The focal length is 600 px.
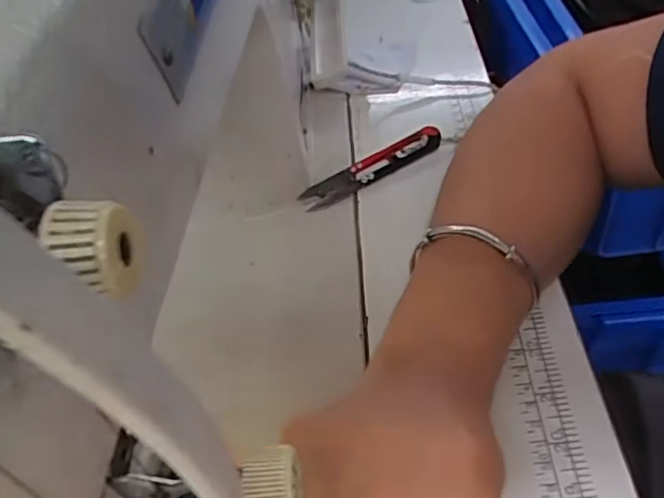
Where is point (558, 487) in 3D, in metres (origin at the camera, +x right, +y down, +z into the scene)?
(0.100, 0.106, 0.259)

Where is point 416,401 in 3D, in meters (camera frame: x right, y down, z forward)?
(0.030, 0.054, 0.209)

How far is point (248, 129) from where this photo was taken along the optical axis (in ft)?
1.19

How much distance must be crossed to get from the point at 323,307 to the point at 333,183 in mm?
97

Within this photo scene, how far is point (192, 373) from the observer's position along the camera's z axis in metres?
0.32

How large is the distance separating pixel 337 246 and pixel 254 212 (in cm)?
6.0

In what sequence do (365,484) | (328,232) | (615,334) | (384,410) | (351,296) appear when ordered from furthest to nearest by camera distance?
1. (615,334)
2. (328,232)
3. (351,296)
4. (384,410)
5. (365,484)

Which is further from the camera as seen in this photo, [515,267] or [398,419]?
[515,267]

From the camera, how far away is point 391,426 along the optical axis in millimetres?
192

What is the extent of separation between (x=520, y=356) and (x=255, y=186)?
19.1 cm

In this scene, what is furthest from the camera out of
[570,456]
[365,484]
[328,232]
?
[328,232]

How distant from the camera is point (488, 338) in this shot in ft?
0.85

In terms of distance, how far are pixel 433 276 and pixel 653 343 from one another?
28.82 inches

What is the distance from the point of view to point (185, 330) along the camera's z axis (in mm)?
344

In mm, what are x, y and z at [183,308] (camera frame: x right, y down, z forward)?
(-86, 35, 352)

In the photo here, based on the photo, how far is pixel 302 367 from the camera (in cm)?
32.9

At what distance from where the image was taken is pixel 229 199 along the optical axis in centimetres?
38.3

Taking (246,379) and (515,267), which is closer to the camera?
(515,267)

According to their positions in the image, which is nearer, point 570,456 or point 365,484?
point 365,484

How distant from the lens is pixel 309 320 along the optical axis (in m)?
0.35

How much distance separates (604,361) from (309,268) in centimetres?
66.7

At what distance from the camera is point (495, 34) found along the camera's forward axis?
2.644 ft

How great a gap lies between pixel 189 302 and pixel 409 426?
0.652ft
